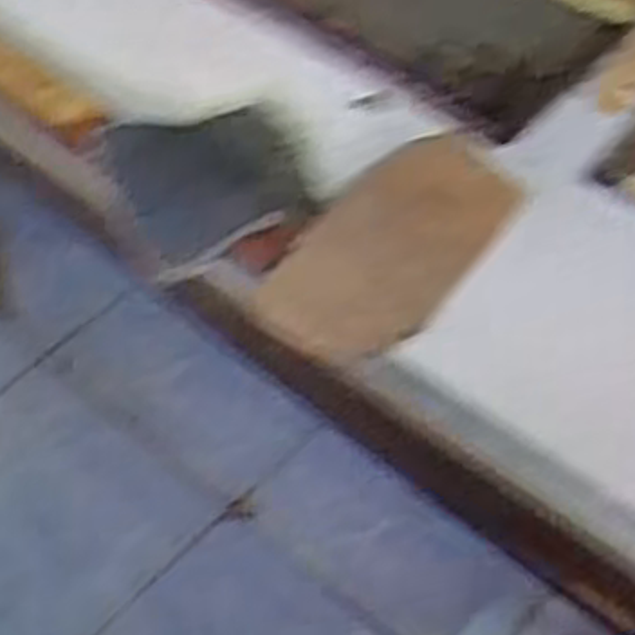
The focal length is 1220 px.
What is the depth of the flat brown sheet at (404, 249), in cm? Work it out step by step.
Opposite edges: (476, 148), (297, 348)
Physical size ~ 22.5 cm
Size in the image = sqrt((476 - 297)**2 + (348 - 148)**2) = 268 px
Distance from the camera = focal length * physical size / size in the image = 1220 * 22.5 / 268 = 102.4 cm
